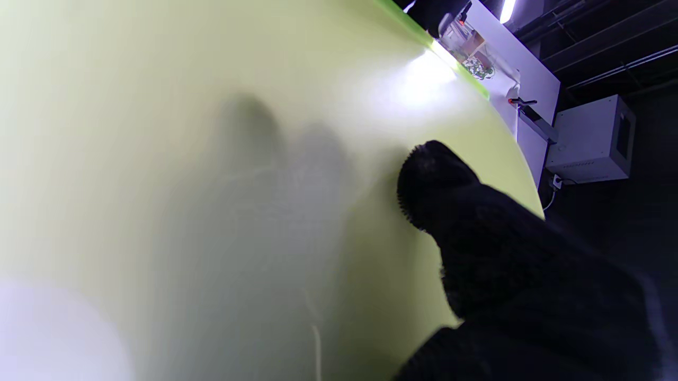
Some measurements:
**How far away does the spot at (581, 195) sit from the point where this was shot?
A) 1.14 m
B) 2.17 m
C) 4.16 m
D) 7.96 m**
B

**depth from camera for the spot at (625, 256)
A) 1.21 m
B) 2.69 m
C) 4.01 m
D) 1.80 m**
D

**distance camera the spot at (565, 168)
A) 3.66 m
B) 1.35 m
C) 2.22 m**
C

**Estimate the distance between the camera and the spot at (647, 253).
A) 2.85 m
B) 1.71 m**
B

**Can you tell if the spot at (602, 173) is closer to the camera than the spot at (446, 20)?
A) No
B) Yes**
A

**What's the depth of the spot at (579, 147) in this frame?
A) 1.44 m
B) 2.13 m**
B

